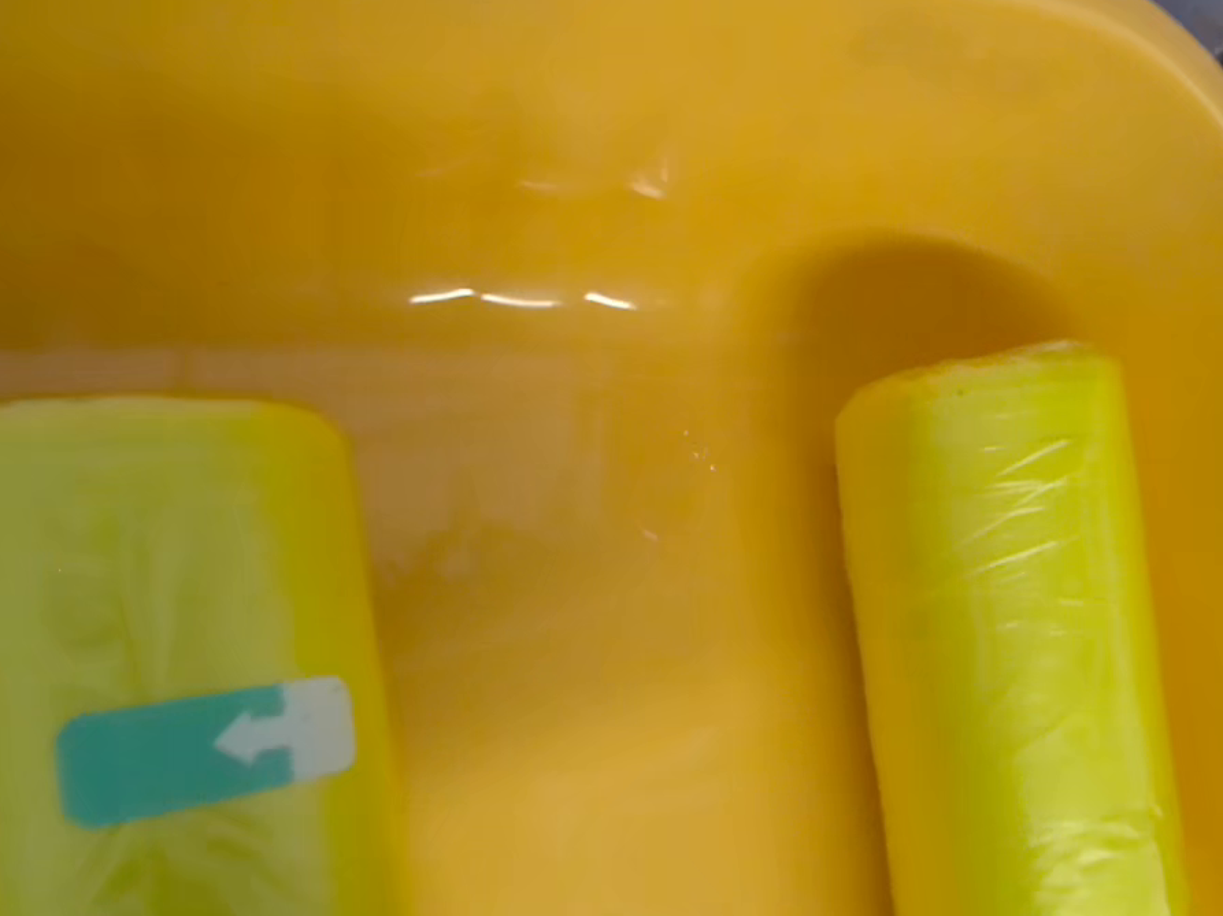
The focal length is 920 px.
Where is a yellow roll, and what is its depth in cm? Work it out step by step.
Position in the image: (993, 519)
Endpoints: (886, 829), (1171, 781)
Span in the image = sqrt((1171 - 886)^2 + (829 - 781)^2) = 289 px
True span ≈ 4.6 cm
Depth = focal length * true span / span in the image = 920 * 4.6 / 289 = 14.6 cm
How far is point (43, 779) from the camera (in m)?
0.085
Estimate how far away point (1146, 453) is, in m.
0.160
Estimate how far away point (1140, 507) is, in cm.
15.5
